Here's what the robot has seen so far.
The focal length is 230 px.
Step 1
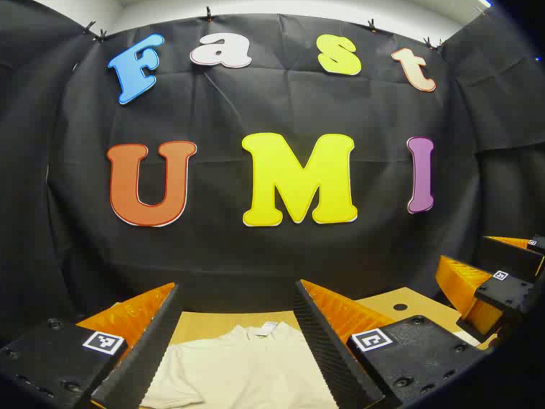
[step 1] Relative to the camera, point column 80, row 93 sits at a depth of 53.1 cm.
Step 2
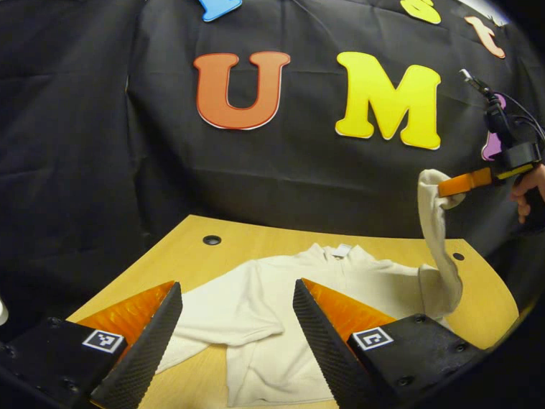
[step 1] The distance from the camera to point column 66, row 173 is 54.5 cm.
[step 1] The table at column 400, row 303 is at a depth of 66.7 cm.
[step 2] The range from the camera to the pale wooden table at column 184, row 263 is 49.9 cm.
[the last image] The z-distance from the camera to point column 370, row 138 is 61.4 cm.
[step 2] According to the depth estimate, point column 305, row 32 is 52.6 cm from the camera.
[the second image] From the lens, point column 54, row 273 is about 51.7 cm away.
